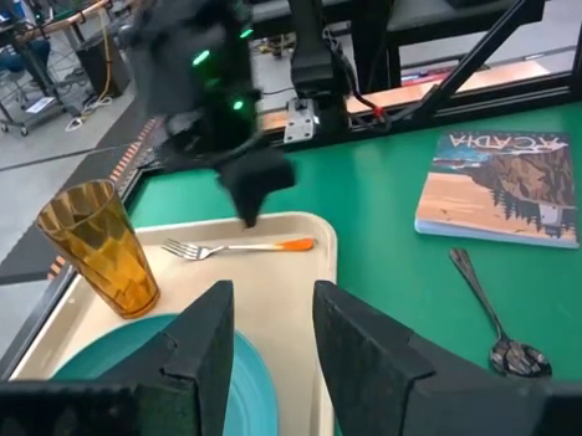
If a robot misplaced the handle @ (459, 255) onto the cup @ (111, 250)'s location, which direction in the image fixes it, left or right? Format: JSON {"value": "right"}
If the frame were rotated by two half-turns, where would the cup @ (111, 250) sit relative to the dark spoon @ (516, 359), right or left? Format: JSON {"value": "left"}
